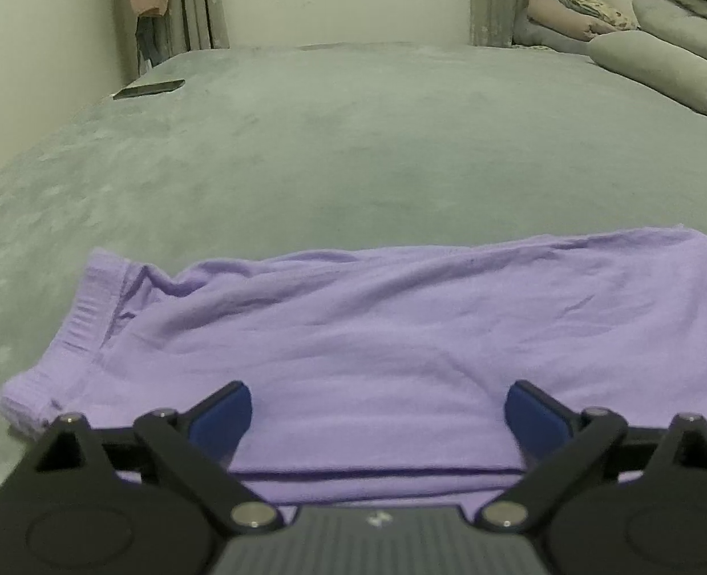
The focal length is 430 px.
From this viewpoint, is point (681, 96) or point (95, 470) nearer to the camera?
point (95, 470)

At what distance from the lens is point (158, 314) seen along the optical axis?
19.1 centimetres

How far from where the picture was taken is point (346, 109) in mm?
507

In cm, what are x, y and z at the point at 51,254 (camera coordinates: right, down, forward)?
(-23.2, -2.5, 26.4)

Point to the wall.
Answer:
[15,38]

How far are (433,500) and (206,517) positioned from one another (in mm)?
87

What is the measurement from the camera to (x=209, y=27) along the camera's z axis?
1.929 m

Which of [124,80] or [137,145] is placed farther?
[124,80]

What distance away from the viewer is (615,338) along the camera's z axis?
0.168 metres

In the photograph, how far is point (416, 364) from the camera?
0.167m

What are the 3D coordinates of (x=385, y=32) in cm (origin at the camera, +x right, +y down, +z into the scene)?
(16.4, -146.6, 212.8)

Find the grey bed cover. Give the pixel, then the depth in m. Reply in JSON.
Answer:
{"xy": [369, 140], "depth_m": 0.405}

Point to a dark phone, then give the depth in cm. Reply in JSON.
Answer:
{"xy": [148, 88], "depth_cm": 82.8}

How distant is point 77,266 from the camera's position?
9.86 inches

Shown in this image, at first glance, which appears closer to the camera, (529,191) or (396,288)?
(396,288)

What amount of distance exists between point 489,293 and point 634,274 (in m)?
0.091

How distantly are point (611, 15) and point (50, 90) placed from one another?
2541 millimetres

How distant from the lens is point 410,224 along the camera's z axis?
10.68 inches

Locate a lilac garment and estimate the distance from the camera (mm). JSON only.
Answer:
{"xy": [413, 330], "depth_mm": 179}

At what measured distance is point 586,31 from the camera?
4.839ft

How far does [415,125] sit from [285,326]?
13.41 inches
